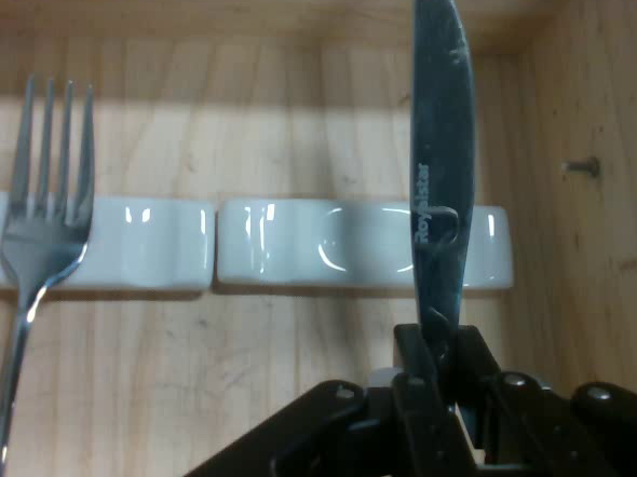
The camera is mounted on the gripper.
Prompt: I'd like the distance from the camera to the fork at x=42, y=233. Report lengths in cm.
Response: 22.7cm

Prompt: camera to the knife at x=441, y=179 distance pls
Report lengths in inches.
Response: 6.9in

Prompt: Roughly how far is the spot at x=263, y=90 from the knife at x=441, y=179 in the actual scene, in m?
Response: 0.119m

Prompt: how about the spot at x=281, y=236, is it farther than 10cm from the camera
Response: yes

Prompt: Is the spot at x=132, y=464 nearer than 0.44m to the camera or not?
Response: yes

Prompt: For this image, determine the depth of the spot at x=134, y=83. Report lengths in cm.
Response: 26.2cm

